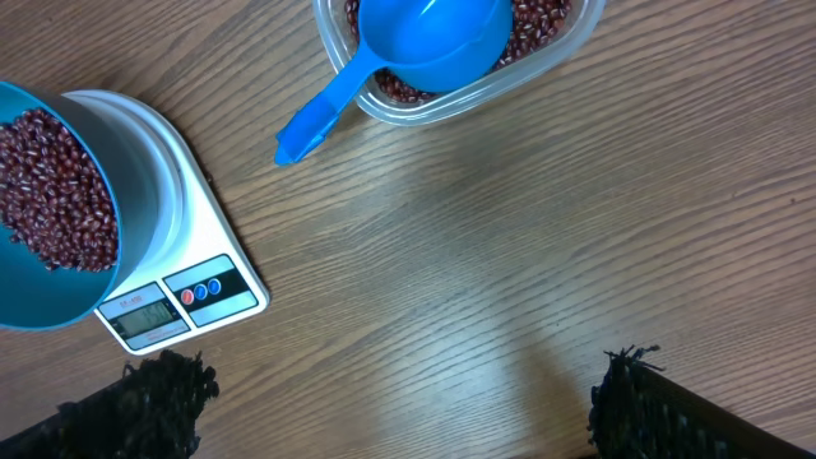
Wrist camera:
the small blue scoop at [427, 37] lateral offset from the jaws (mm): right 12
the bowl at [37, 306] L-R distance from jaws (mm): left 266
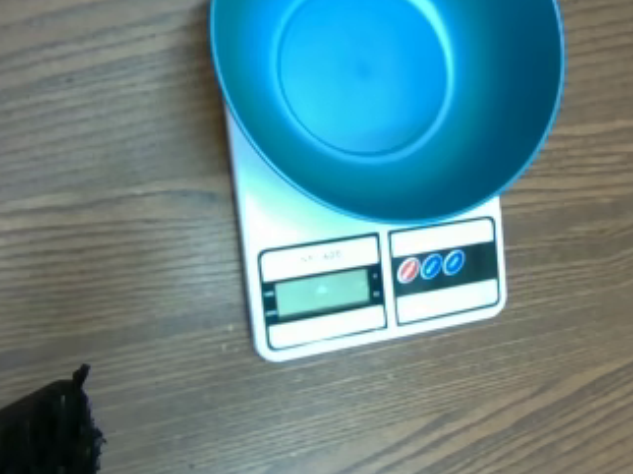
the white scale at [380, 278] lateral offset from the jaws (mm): left 16
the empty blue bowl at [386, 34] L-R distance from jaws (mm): left 13
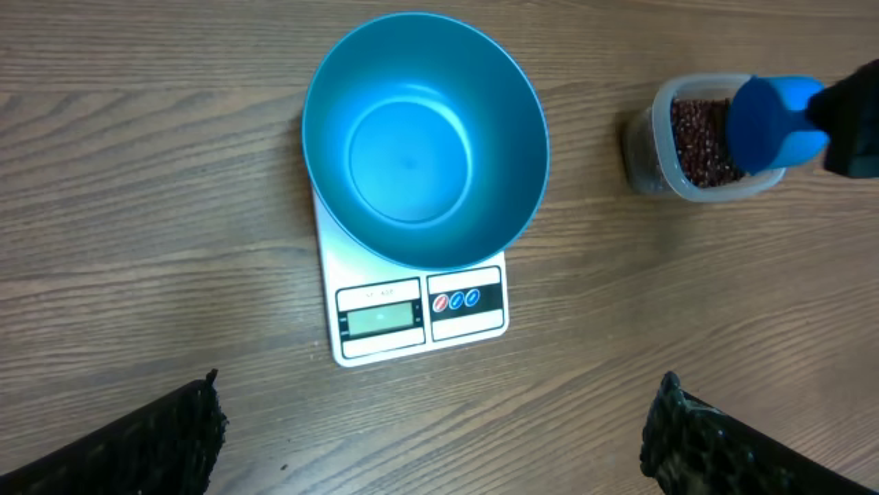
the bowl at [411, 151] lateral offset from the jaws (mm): left 23
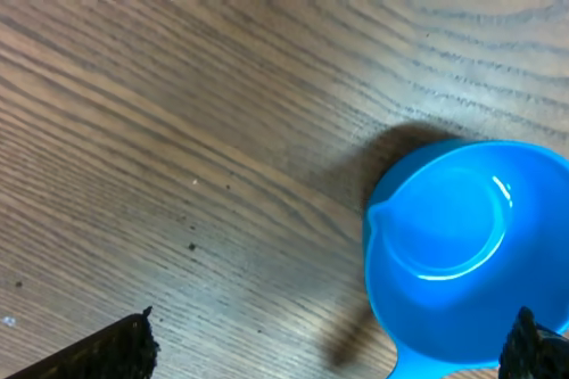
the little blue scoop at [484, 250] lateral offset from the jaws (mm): right 72
